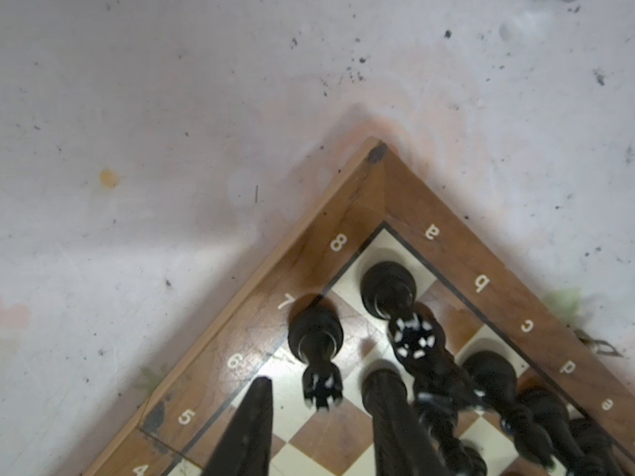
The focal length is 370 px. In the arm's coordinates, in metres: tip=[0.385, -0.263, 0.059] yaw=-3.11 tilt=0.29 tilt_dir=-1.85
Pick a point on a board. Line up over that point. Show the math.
Board: at (359, 209)
Where the gripper would land: (321, 391)
Gap right in the image ~ 0.014 m
Gap up in the image ~ 0.041 m
Image right, in the arm's axes = (cos(yaw), sin(yaw)) = (cos(-3.11), sin(-3.11)) = (-1.000, -0.032)
Image up, in the arm's axes = (-sin(yaw), cos(yaw)) = (0.032, -1.000)
Move = gap right * image right + gap up * image up = 0.014 * (-1.000, -0.032) + 0.041 * (0.032, -1.000) = (-0.013, -0.041) m
New position = tip + move = (0.385, -0.263) + (-0.013, -0.041) = (0.372, -0.304) m
Distance to move = sqrt((-0.013)**2 + (-0.041)**2) = 0.043 m
Already lined up (within 0.02 m)? 0.043 >= 0.02, so no
